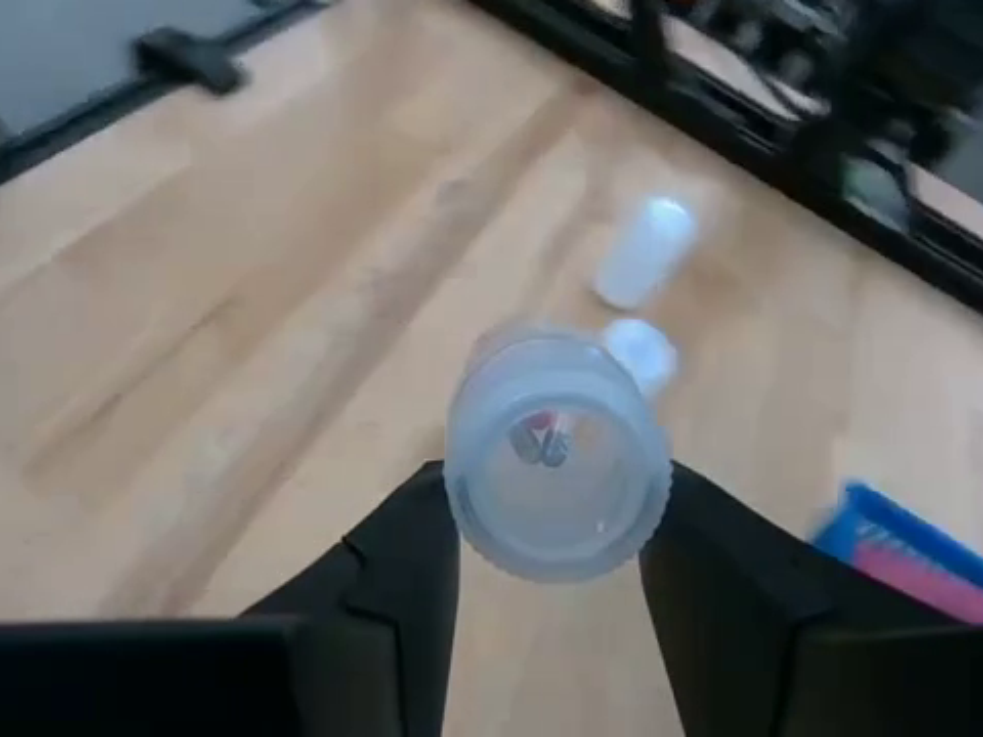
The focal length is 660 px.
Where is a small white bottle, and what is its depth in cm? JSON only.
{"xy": [644, 258], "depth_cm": 36.0}
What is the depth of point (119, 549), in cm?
22.7
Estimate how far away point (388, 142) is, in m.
0.39
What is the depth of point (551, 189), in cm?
41.4
